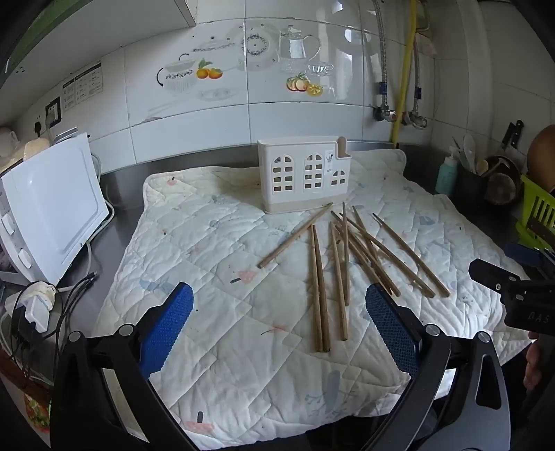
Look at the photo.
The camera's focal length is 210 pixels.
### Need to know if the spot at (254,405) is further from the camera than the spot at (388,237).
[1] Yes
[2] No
2

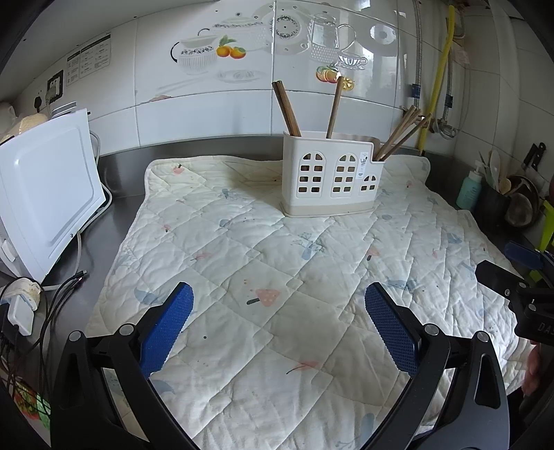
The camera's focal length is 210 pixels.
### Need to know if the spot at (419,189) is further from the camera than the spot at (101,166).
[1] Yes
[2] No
1

